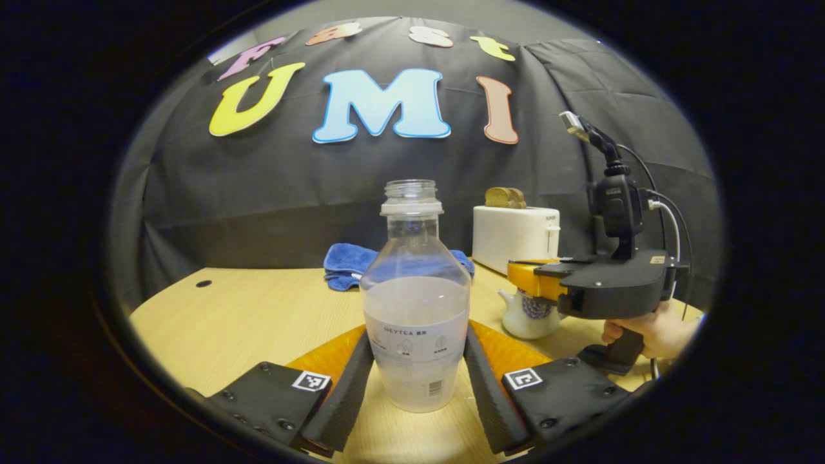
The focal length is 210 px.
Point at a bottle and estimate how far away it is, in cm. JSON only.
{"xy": [416, 309], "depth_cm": 9.2}
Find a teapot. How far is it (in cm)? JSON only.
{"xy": [530, 316], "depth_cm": 20.5}
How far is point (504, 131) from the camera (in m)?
0.51
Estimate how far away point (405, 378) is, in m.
0.10
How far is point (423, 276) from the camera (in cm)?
9.6
